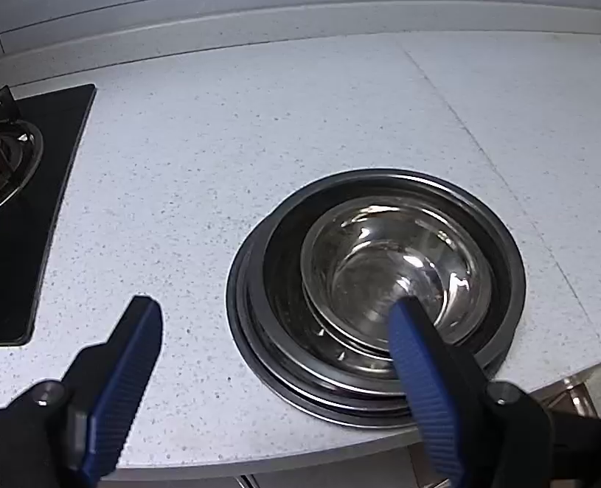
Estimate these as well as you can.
Ranking the shiny steel bowl near (394, 270) and point (459, 148) by distance from the camera, which comes out farther?
Between the shiny steel bowl near (394, 270) and point (459, 148), the more distant from the lens is point (459, 148).

Is point (492, 150) farther from the camera than point (173, 7)? Return a boolean.
false

Depth of point (438, 49) from the viewer?
Judging by eye, point (438, 49) is 60.0 cm from the camera.

Estimate the camera's range to point (237, 340).
Point (237, 340) lies at roughly 28.8 cm from the camera.

